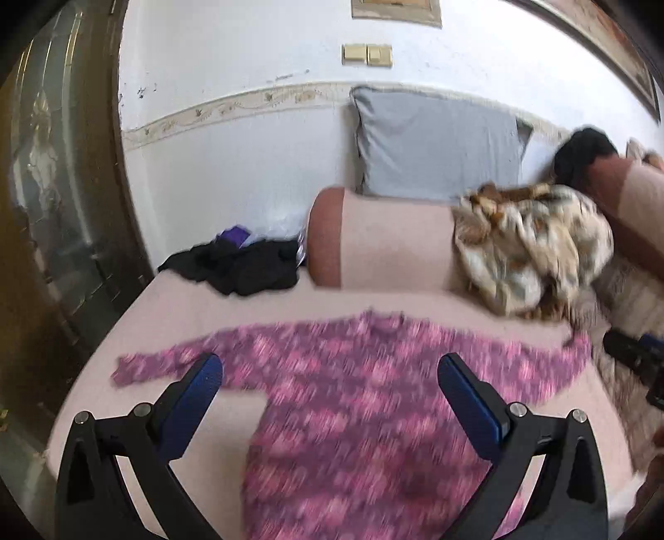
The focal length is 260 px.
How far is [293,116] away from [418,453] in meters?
0.938

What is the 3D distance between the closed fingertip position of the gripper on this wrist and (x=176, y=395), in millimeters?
80

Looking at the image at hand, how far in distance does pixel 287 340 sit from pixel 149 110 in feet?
3.482

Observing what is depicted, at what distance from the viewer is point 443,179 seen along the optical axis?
67.8 cm

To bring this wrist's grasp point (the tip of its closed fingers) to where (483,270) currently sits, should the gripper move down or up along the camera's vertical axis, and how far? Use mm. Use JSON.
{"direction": "up", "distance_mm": 55}

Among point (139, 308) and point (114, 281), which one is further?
point (114, 281)

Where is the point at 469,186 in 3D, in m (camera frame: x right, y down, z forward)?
(0.434, -0.286, 0.675)

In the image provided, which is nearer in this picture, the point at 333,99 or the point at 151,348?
the point at 151,348

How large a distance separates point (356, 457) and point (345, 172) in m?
0.799

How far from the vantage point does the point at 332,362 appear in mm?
454

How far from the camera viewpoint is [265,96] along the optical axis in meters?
0.691

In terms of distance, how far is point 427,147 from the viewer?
64.6 centimetres

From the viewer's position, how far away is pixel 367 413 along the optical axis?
0.361 metres

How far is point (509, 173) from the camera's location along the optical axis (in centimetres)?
64.9

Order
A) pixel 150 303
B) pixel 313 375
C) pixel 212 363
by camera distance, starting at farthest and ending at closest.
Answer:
pixel 150 303 → pixel 313 375 → pixel 212 363

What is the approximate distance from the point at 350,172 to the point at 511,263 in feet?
1.887

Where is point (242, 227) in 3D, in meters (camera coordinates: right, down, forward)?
(-0.335, -0.195, 0.932)

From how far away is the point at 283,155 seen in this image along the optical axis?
31.29 inches

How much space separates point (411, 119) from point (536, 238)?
0.475 m

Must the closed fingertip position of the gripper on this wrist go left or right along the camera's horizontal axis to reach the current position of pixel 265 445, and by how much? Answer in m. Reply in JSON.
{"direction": "left", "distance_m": 0.093}

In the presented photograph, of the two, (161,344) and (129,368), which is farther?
(161,344)

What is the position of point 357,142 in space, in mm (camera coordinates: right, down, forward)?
(82, -406, 689)

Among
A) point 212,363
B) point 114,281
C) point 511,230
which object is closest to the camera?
point 212,363

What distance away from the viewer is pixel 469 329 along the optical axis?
52.4 cm

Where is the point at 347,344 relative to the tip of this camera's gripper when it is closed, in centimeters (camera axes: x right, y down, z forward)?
(3.4, 9.5, 36.0)

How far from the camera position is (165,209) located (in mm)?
907

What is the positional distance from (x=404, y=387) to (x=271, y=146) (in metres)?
0.815
